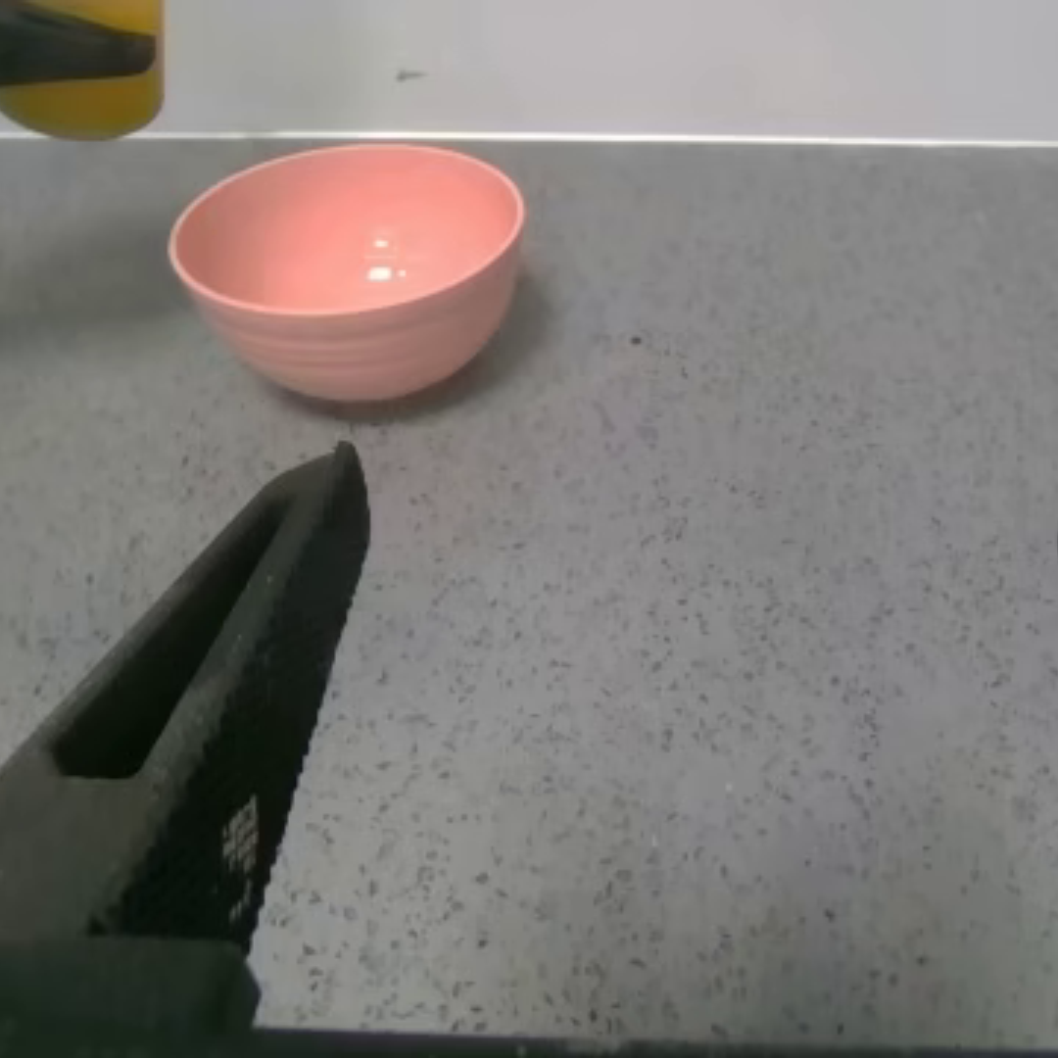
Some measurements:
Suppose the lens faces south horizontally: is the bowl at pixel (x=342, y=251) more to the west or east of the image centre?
east
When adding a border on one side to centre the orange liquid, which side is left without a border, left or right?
right
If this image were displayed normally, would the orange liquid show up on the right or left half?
left
